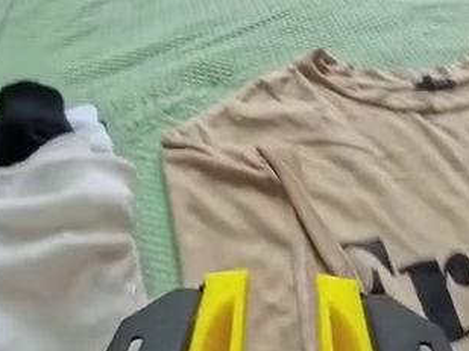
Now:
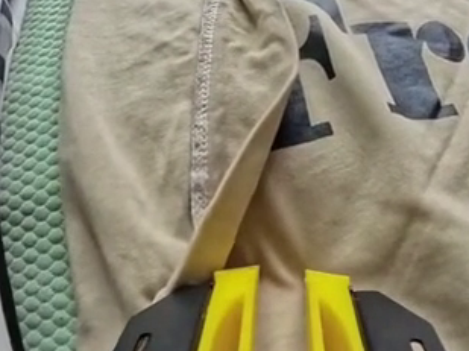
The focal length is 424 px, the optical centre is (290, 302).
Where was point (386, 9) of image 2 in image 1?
[420, 247]
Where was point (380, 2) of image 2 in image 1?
[415, 239]
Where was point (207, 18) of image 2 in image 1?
[299, 279]
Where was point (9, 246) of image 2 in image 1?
out of view
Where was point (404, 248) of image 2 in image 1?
out of view
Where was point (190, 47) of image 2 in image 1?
[293, 307]
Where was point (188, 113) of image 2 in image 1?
out of view
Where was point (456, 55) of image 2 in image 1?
out of view
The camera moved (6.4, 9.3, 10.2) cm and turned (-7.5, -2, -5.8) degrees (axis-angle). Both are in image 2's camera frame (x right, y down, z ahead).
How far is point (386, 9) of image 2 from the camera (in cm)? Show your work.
Match in image 1: (420, 247)
Lens distortion: too large to triangulate
Depth by eye ≈ 20.5 cm
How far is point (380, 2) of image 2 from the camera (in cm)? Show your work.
Match in image 1: (415, 239)
Lens distortion: too large to triangulate
Depth by eye ≈ 20.6 cm
